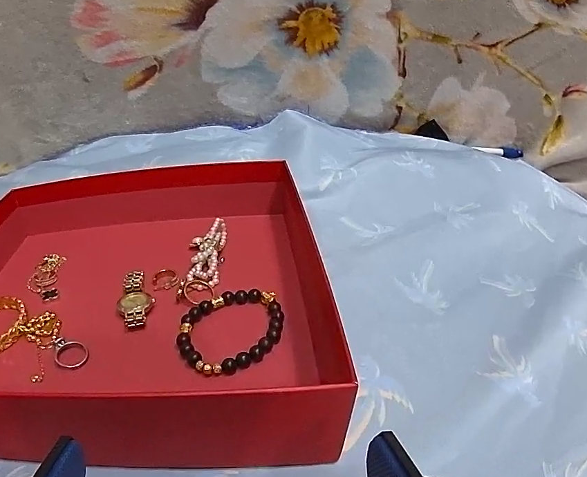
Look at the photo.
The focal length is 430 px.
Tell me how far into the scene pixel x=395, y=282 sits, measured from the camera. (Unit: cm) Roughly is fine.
28 cm
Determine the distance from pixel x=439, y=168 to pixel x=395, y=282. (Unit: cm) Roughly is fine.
18 cm
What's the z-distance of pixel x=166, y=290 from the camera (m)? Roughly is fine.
0.27 m
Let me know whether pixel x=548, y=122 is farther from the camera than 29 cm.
Yep
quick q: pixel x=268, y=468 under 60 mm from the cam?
Nope
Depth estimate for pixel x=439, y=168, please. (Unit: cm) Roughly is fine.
41 cm
